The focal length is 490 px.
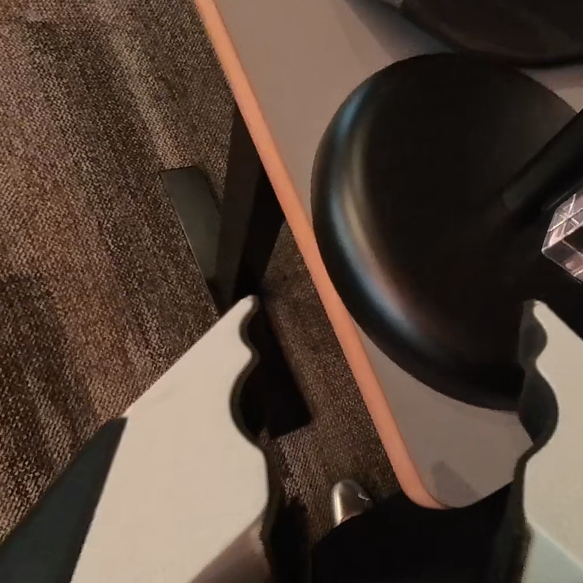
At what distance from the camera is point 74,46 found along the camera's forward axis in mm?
1166

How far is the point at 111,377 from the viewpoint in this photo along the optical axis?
3.011 ft

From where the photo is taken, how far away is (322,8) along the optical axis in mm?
363

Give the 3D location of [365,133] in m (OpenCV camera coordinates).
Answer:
(0.045, -0.086, 0.289)

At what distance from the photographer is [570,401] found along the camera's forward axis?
0.083 metres

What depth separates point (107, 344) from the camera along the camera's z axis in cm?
93.8

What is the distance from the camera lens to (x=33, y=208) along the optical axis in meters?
1.016

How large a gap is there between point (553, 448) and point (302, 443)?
891 mm

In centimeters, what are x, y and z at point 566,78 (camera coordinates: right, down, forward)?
(23.5, -17.9, 40.2)

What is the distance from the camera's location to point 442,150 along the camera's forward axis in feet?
0.969

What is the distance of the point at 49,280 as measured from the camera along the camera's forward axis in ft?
3.177

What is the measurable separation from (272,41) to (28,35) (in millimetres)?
988

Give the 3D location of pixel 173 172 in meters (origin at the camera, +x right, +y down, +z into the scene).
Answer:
(-0.208, -0.218, 1.077)

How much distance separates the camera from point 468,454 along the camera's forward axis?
257mm
